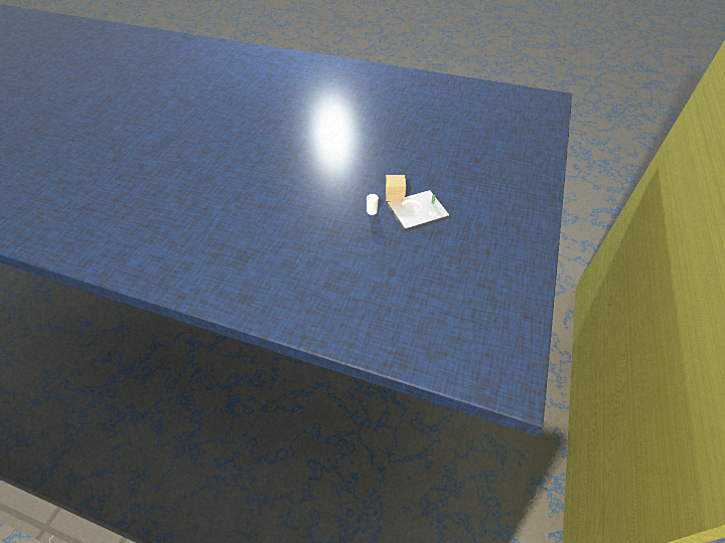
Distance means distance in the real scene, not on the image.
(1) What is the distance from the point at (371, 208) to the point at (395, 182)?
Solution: 6.1 cm.
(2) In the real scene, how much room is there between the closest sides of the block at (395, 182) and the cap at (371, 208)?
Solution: 2.5 cm.
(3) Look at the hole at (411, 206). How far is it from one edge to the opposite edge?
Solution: 3.3 cm.
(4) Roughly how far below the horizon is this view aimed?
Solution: 50 deg.
